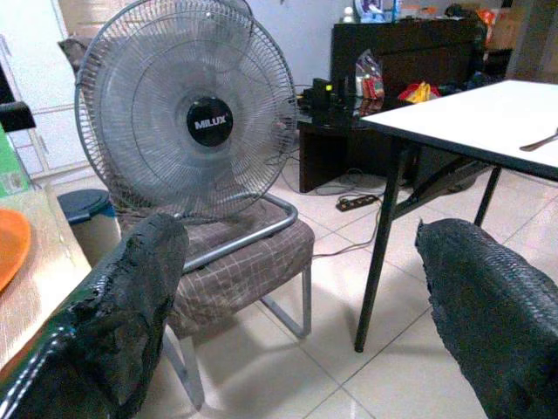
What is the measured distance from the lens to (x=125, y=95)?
2.015ft

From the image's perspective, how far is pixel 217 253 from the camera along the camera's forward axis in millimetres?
771

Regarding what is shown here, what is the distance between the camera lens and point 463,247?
0.259 feet

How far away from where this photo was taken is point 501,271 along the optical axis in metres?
0.069

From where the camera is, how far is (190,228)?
0.886 metres

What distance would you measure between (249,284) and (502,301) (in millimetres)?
760

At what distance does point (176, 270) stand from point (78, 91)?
639 millimetres

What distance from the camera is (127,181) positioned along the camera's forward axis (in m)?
0.658

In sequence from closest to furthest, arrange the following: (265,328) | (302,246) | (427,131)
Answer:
(427,131)
(302,246)
(265,328)

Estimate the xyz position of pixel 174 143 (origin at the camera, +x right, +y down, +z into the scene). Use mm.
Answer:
(-190, -112, 662)

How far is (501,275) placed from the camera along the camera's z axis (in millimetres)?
68

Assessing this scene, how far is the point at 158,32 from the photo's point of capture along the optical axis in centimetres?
61.5

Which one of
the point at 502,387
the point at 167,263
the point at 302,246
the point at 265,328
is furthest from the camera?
the point at 265,328

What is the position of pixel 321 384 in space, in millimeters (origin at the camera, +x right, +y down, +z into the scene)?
(115, 474, 935)

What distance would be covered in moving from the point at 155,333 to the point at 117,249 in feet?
0.065

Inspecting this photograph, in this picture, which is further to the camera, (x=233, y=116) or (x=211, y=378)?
(x=211, y=378)

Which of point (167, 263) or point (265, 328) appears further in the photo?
point (265, 328)

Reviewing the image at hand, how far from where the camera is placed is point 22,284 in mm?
296

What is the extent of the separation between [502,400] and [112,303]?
0.074 metres

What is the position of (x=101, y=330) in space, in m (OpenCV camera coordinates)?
(-0.030, 0.022, 0.062)

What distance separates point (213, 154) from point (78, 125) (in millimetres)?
238

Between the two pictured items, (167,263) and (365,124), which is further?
(365,124)

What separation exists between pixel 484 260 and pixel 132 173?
0.661 meters
